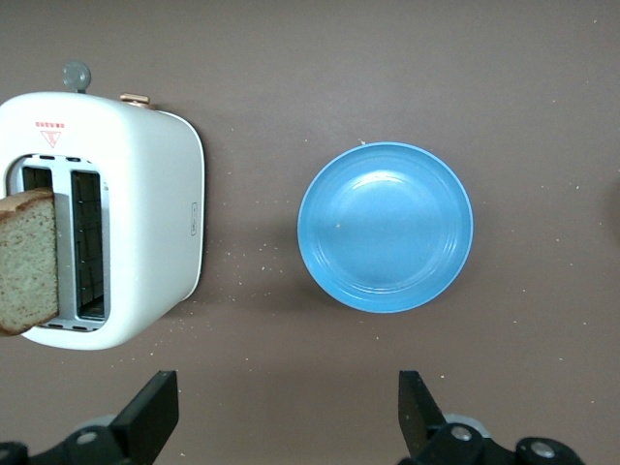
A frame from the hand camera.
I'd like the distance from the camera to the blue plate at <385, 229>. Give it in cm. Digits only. 44.7
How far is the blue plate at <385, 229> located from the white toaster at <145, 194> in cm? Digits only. 26.3
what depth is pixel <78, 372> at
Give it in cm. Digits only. 52.0
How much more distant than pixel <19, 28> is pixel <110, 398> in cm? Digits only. 8.8
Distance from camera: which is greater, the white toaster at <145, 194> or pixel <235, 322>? pixel <235, 322>
